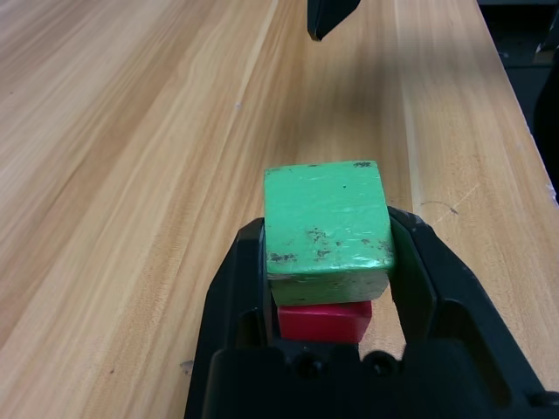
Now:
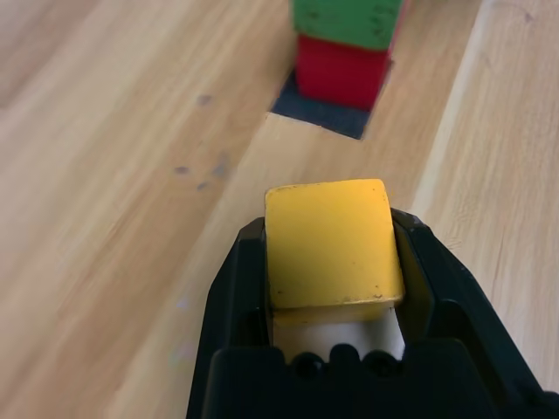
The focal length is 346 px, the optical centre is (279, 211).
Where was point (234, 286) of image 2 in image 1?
on the gripper
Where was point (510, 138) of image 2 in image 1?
hidden
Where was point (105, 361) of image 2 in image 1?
out of view
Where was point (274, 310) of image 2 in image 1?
on the gripper
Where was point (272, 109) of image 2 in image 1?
hidden
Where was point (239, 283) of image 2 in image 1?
on the gripper
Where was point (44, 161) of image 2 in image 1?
out of view
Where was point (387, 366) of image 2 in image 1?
on the gripper
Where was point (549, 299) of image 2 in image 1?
out of view
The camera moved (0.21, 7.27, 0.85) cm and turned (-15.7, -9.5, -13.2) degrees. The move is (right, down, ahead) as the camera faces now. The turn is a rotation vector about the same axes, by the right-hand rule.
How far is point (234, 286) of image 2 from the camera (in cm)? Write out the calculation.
In image 1: it moves with the camera, so can't triangulate
Estimated depth ≈ 8.8 cm
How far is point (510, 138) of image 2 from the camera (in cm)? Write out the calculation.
In image 1: hidden, so can't triangulate
Estimated depth ≈ 16.7 cm
